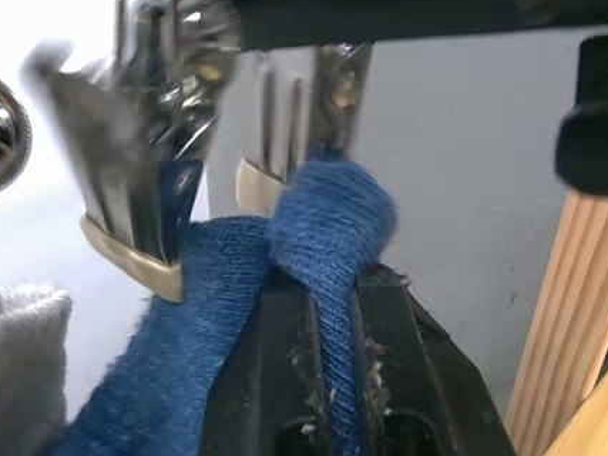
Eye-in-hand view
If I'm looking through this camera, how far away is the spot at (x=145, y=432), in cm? 9.4 cm
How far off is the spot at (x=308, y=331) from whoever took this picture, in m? 0.074 m
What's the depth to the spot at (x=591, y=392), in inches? 14.2 in
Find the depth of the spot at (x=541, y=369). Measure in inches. 14.2 in
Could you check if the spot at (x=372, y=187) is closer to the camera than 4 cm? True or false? false
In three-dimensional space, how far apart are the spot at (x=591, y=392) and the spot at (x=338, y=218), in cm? 34.5 cm
